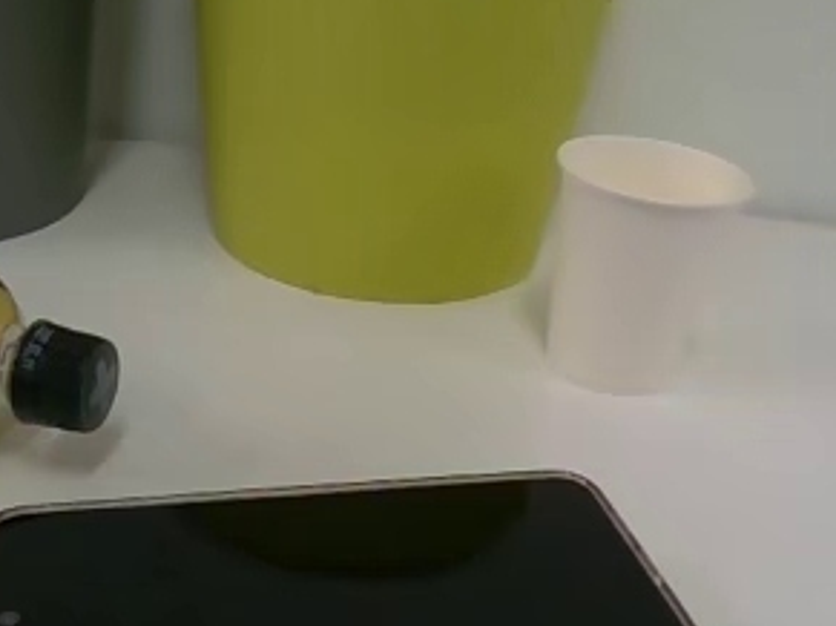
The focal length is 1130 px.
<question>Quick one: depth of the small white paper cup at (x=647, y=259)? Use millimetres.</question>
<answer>Close to 400 millimetres.</answer>
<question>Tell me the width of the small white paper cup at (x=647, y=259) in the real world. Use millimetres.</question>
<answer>About 62 millimetres, judging by the image.</answer>
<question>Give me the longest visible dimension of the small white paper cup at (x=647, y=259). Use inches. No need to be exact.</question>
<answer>About 4 inches.</answer>
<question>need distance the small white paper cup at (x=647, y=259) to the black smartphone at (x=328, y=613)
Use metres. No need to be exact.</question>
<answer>That's roughly 0.21 metres.</answer>
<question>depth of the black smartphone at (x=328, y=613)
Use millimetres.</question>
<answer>Around 258 millimetres.</answer>
